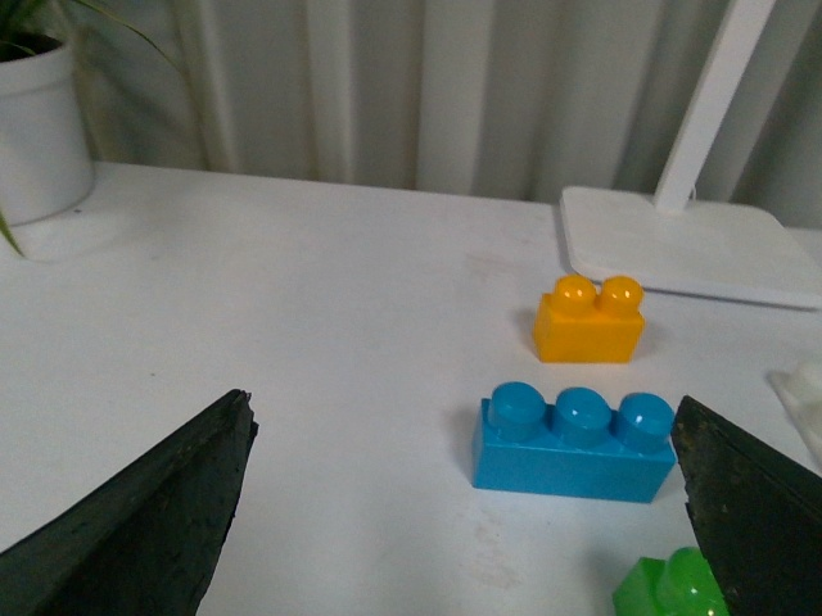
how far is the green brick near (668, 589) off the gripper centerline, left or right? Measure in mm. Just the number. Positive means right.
85
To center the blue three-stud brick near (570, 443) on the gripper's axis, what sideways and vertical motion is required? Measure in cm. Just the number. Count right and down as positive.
(6.9, 11.3)
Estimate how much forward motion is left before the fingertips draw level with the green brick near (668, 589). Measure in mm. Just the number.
33
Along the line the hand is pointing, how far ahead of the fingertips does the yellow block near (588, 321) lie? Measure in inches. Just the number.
8.3
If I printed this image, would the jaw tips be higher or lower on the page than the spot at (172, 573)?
higher
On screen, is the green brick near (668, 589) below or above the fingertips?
below
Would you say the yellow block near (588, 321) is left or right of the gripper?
right
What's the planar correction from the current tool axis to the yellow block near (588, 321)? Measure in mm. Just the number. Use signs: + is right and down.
(108, 106)
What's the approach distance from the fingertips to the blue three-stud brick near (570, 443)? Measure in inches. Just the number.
4.2
